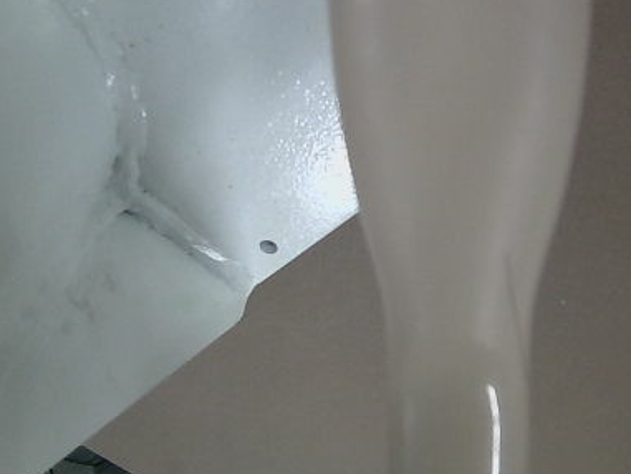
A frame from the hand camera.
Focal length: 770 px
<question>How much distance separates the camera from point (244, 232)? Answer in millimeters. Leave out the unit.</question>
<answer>294</answer>
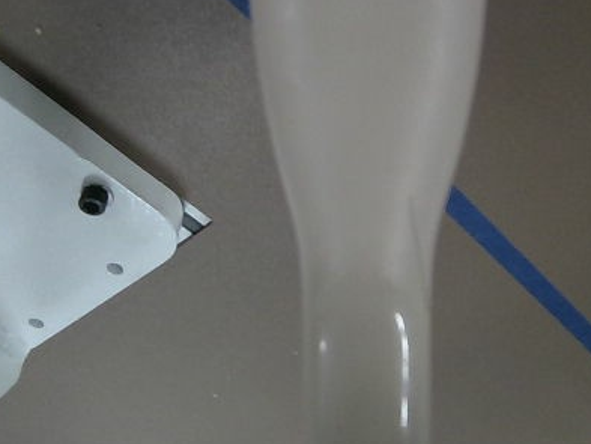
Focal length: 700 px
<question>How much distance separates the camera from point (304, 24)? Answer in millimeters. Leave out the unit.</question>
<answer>158</answer>
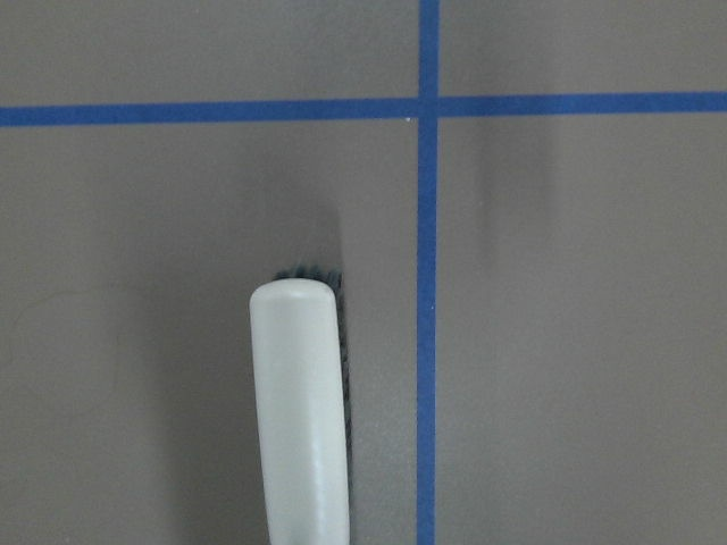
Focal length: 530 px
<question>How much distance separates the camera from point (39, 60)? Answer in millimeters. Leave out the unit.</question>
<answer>270</answer>
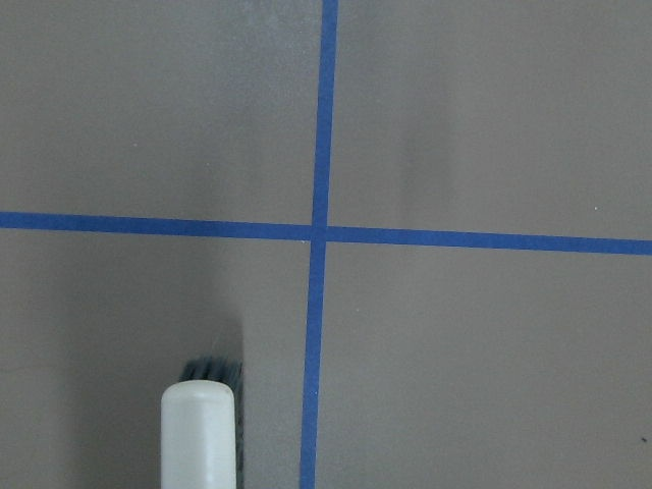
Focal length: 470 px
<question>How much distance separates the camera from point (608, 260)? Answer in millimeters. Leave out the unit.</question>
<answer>317</answer>
